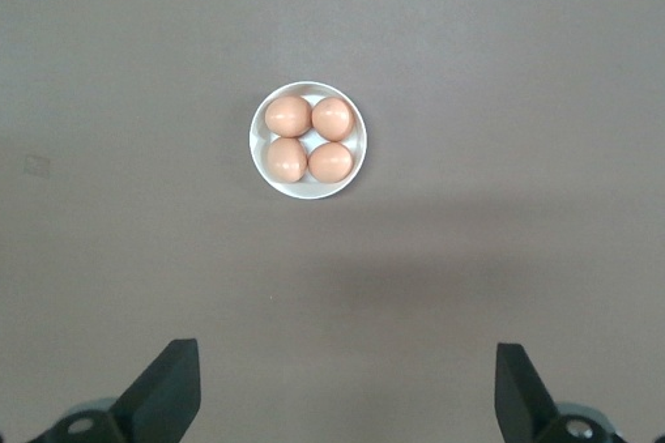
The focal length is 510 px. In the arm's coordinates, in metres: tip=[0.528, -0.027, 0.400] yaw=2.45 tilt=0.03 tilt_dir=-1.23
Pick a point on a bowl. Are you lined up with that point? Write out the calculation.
Bowl: at (311, 90)
Spot straight below the gripper: (382, 187)
Error right in the picture ≈ -0.072 m
Error up in the picture ≈ 0.106 m
Picture right, in the arm's axes = (cos(yaw), sin(yaw)) = (cos(2.45), sin(2.45)) = (-0.770, 0.638)
Picture up, in the arm's axes = (-sin(yaw), cos(yaw)) = (-0.638, -0.770)
Move = error right × picture right + error up × picture up = -0.072 × (-0.770, 0.638) + 0.106 × (-0.638, -0.770) = (-0.012, -0.128) m
Target = tip + move = (0.528, -0.027) + (-0.012, -0.128) = (0.516, -0.155) m
Length of the move = √((-0.012)² + (-0.128)²) = 0.129 m
Lined up (within 0.02 m)? 0.129 ≥ 0.02, so no
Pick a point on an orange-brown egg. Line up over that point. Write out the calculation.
Orange-brown egg: at (285, 154)
Spot straight below the gripper: (382, 187)
Error right in the picture ≈ -0.097 m
Error up in the picture ≈ 0.040 m
Picture right, in the arm's axes = (cos(yaw), sin(yaw)) = (cos(2.45), sin(2.45)) = (-0.770, 0.638)
Picture up, in the arm's axes = (-sin(yaw), cos(yaw)) = (-0.638, -0.770)
Move = error right × picture right + error up × picture up = -0.097 × (-0.770, 0.638) + 0.040 × (-0.638, -0.770) = (0.049, -0.093) m
Target = tip + move = (0.528, -0.027) + (0.049, -0.093) = (0.577, -0.120) m
Length of the move = √(0.049² + (-0.093)²) = 0.105 m
Already lined up (within 0.02 m)? 0.105 ≥ 0.02, so no
